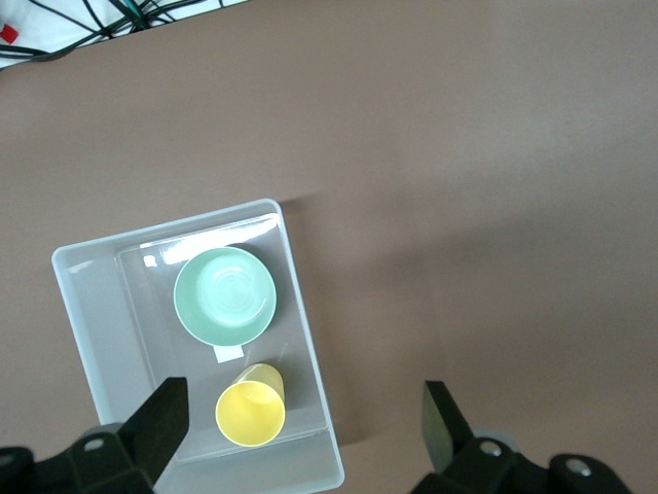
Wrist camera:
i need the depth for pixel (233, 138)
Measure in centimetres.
Maybe 49.8cm.
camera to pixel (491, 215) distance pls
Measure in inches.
That's 20.1in.
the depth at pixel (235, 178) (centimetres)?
I'd estimate 50.2cm.
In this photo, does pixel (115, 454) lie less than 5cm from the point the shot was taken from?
No
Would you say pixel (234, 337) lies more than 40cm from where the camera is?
Yes
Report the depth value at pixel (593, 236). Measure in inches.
Maybe 20.3in.
